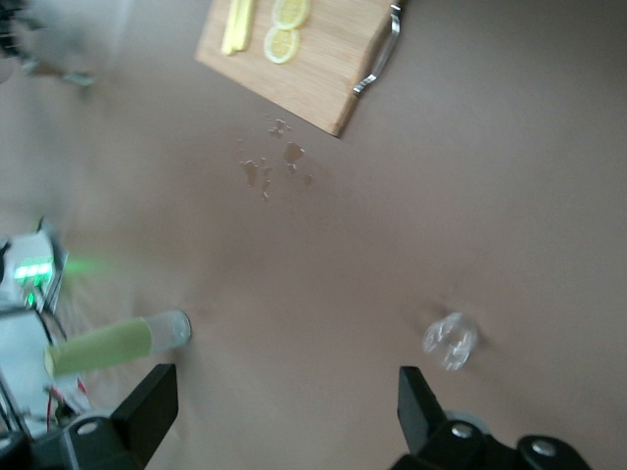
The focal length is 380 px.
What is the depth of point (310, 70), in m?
0.538
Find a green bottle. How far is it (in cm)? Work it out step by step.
Pixel: (108, 346)
Edge pixels: (45, 364), (190, 323)
Apparent span = √((190 - 45)² + (364 - 323)²) = 151 px
Physical span ≈ 24.3 cm
Distance = focal length · physical span / apparent span = 380 · 24.3 / 151 = 61.2 cm
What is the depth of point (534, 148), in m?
0.399
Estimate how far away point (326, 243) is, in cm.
55.4
